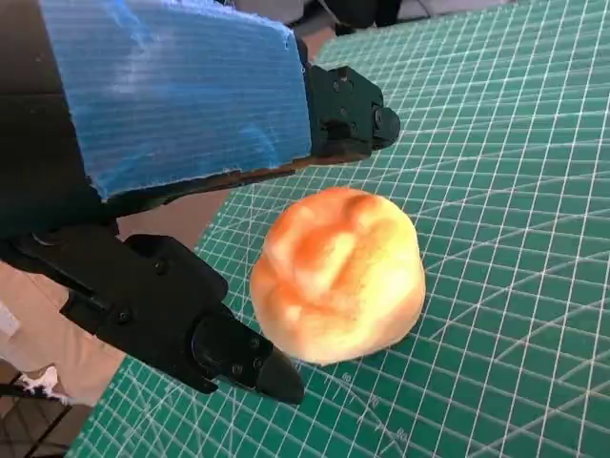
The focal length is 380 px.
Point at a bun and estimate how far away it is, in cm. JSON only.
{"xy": [339, 277], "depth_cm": 14.1}
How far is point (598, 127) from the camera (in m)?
0.174
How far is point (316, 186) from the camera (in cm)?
24.0
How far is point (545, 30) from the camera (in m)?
0.224
